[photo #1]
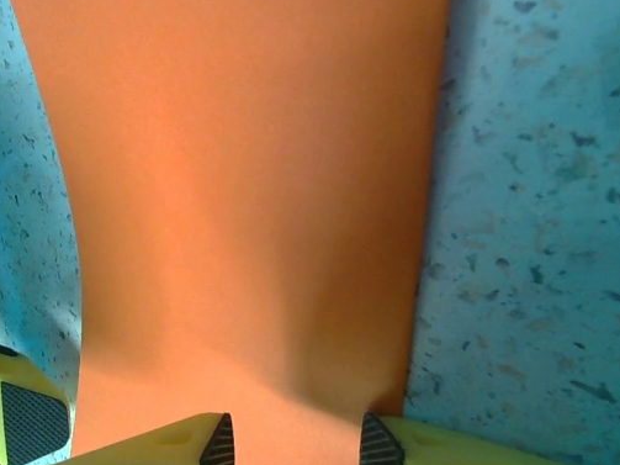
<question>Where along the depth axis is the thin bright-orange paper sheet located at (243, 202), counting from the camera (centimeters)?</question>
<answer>9.3 centimetres</answer>
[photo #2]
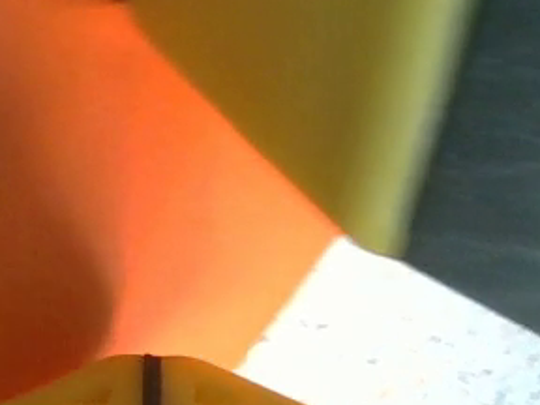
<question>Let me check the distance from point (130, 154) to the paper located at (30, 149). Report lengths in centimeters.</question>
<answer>1.4 centimetres</answer>
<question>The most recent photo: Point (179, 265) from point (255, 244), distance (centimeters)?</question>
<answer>1.6 centimetres</answer>
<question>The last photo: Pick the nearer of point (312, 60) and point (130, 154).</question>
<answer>point (312, 60)</answer>
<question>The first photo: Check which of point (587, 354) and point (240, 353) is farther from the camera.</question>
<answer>point (240, 353)</answer>
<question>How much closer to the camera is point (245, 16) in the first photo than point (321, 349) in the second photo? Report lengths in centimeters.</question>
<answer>5.9 centimetres</answer>
